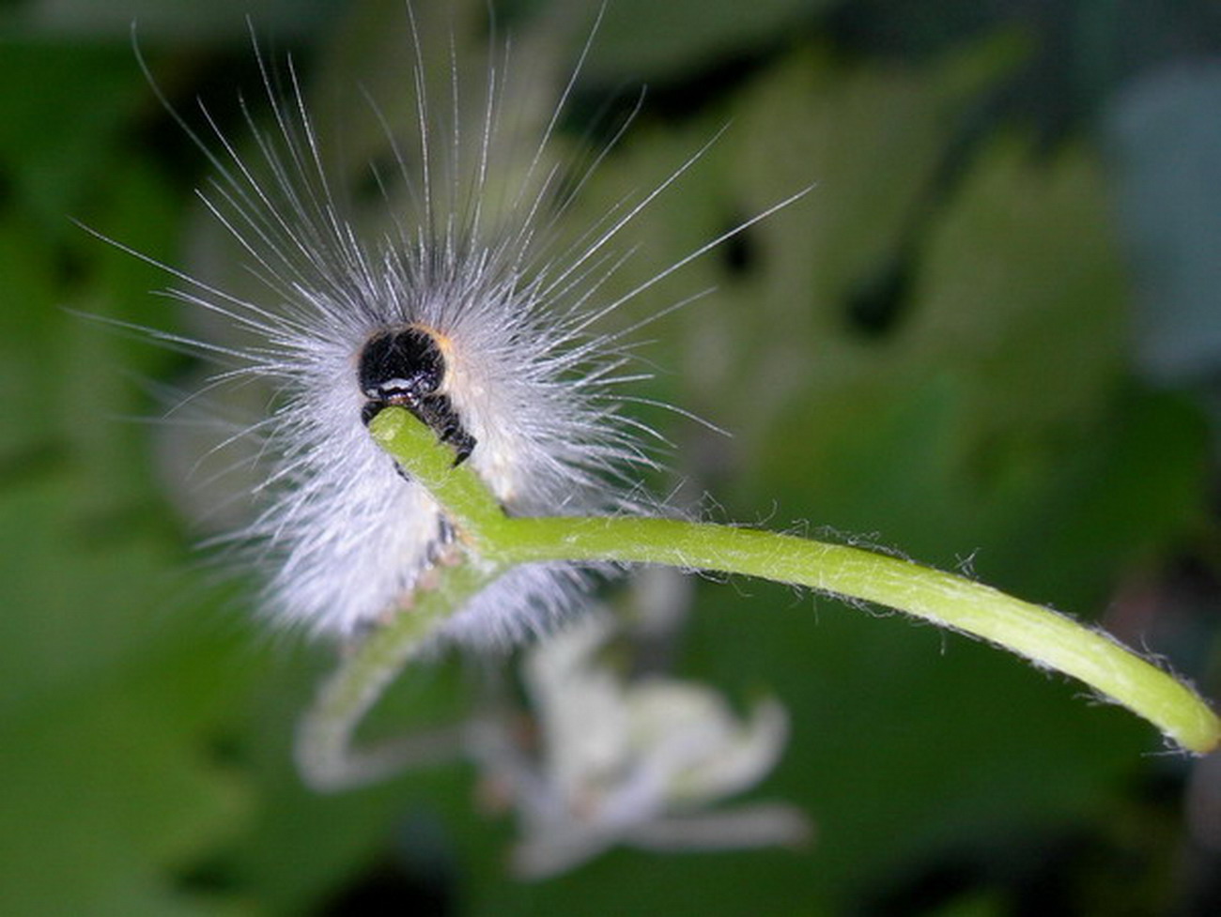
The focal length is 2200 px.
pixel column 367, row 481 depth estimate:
3 inches
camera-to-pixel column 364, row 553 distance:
3 inches
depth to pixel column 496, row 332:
3 inches
